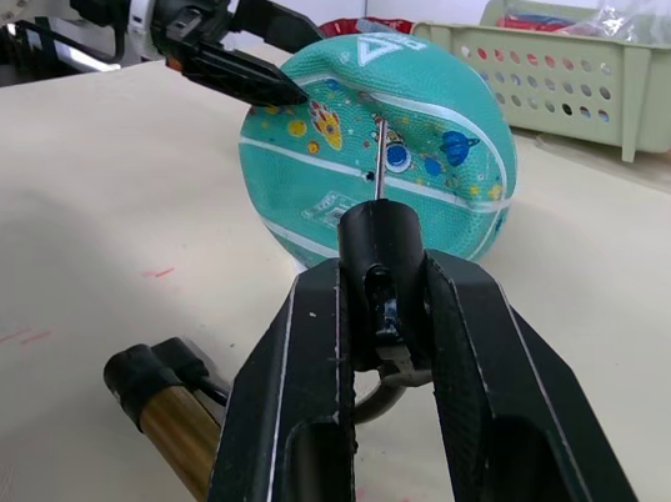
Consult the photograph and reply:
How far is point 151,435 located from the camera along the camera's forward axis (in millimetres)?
228

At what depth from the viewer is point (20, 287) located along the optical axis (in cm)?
32.6

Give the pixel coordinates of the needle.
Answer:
(380, 156)

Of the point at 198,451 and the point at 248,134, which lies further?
the point at 248,134

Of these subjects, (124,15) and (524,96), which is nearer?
(124,15)

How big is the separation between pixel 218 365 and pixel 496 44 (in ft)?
1.482

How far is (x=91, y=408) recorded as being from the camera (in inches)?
9.88

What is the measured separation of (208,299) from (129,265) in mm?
72

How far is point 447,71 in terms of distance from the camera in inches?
10.48

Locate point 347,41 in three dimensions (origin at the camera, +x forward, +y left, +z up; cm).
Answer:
(28.1, -0.7, 12.2)

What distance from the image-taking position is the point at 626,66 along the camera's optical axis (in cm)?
46.4

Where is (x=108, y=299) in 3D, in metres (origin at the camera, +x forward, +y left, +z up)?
(0.320, 0.149, -0.031)

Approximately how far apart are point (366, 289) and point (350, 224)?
1.8 centimetres

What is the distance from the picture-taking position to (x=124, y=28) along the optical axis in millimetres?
299

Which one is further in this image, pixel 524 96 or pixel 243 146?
pixel 524 96

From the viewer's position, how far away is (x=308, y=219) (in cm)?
31.2

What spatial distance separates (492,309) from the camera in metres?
0.072

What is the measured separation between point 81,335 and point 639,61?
0.524m
